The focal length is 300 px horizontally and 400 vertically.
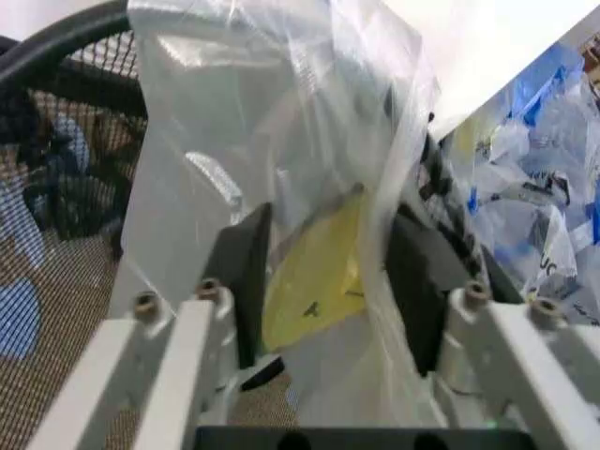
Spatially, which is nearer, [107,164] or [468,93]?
[107,164]

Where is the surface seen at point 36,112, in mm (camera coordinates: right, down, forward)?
(-320, -108, 369)

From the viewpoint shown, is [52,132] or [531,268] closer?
[52,132]

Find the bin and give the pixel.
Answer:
(56, 66)

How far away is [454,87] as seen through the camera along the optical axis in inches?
21.30

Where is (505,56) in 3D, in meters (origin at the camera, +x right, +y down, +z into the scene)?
(0.350, -0.219, 0.507)

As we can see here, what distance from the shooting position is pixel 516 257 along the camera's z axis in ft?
1.763

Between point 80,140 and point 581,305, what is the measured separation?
0.883 meters

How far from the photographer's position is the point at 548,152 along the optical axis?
754mm

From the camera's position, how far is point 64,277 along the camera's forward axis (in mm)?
337

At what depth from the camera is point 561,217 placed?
0.516 m

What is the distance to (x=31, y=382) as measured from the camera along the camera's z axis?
0.303 m

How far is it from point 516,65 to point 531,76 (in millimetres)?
267

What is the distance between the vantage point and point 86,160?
0.375 meters

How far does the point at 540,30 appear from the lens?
47.7 cm

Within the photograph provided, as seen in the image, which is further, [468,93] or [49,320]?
[468,93]

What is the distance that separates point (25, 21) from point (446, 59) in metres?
0.556

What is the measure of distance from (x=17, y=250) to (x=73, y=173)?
0.083 metres
